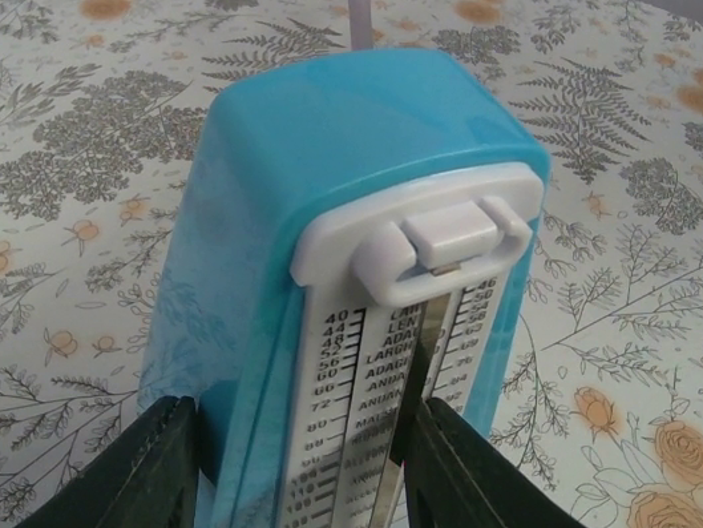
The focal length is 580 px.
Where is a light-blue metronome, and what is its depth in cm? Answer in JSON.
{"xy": [362, 204], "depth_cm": 6.1}
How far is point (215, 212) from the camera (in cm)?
7.3
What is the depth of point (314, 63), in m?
0.074
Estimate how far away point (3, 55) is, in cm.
41.5
